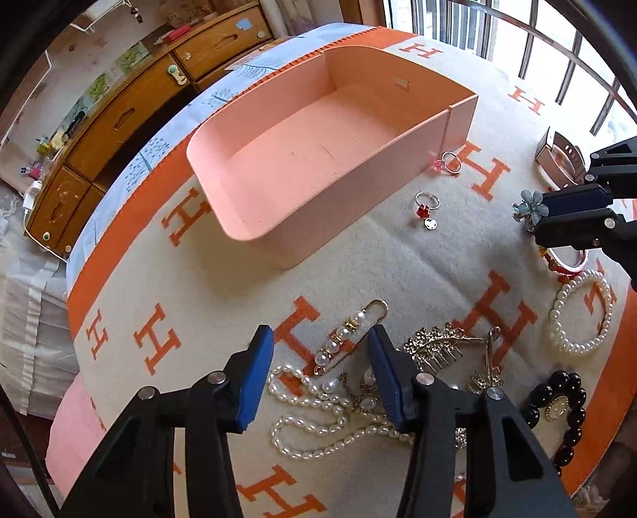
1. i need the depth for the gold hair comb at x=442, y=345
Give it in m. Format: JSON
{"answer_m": 0.114}
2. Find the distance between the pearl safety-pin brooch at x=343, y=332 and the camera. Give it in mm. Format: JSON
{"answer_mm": 129}
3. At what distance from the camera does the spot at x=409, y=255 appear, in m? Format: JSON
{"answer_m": 0.134}
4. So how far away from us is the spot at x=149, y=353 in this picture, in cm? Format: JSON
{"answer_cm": 15.5}
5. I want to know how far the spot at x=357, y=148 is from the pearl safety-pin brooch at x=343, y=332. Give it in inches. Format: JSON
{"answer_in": 5.0}
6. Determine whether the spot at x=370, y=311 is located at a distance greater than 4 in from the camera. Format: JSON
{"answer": true}
